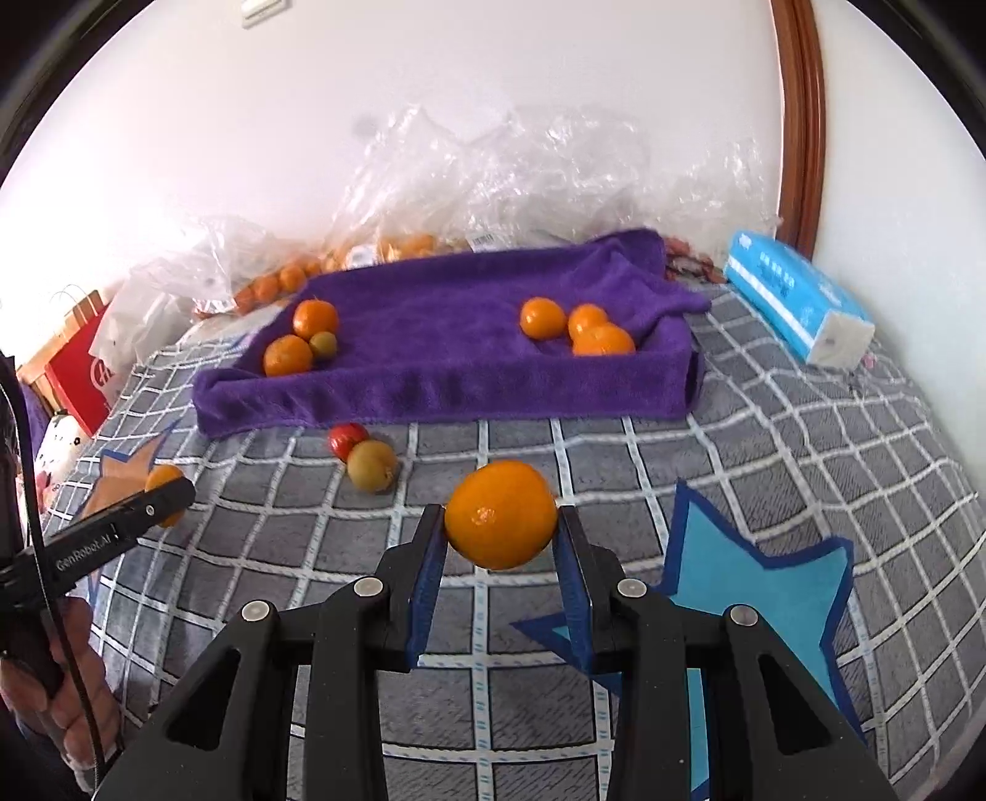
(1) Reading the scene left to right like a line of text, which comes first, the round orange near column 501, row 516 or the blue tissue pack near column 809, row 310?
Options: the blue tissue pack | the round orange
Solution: the round orange
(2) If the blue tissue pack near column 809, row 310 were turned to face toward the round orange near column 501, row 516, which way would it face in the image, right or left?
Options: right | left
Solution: left
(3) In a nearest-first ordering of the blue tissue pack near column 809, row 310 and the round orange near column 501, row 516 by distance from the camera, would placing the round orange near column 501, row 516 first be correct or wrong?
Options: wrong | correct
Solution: correct
